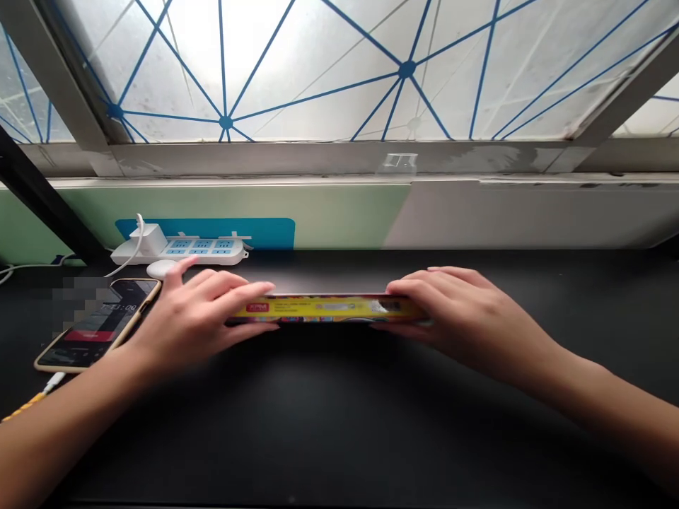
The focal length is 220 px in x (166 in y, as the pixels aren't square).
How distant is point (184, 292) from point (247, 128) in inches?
14.38

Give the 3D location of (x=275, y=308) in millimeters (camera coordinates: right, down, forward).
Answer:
(-65, 75, 223)

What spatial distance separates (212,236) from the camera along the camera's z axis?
398 mm

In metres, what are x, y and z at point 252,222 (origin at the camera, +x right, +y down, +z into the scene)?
(-0.163, -0.082, 0.402)

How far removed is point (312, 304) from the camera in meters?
0.235

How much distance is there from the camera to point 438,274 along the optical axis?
0.243m

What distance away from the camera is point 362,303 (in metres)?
0.247

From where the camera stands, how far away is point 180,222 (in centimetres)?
36.2

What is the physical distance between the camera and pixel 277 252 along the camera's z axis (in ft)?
1.526

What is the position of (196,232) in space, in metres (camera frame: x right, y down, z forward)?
(-0.277, -0.057, 0.385)

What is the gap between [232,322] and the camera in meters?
0.214

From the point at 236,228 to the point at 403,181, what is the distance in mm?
308

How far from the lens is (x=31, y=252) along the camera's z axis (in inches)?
14.29

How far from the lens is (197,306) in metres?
0.158

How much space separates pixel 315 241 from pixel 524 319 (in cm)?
31.1
